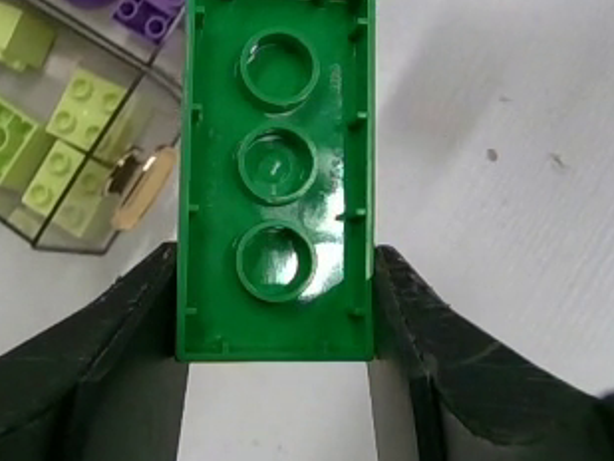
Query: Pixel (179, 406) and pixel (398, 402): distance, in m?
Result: 0.05 m
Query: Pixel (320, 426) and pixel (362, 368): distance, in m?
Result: 0.03 m
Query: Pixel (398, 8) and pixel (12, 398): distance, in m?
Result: 0.29 m
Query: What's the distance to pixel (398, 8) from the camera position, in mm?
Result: 340 mm
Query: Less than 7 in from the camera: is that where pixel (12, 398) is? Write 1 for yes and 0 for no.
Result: 1
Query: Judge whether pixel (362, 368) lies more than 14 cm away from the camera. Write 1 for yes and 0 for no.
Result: 1
